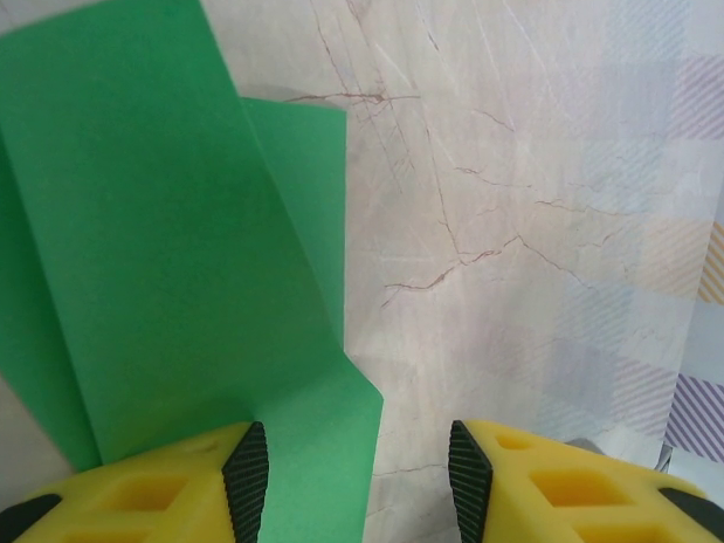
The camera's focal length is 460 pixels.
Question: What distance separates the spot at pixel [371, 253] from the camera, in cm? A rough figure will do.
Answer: 11

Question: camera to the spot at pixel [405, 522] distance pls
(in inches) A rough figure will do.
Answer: 6

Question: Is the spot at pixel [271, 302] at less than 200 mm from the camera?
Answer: Yes

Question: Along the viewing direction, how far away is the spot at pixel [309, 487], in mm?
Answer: 109

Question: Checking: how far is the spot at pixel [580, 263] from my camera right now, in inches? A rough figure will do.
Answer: 8

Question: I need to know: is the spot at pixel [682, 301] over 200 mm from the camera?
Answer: Yes

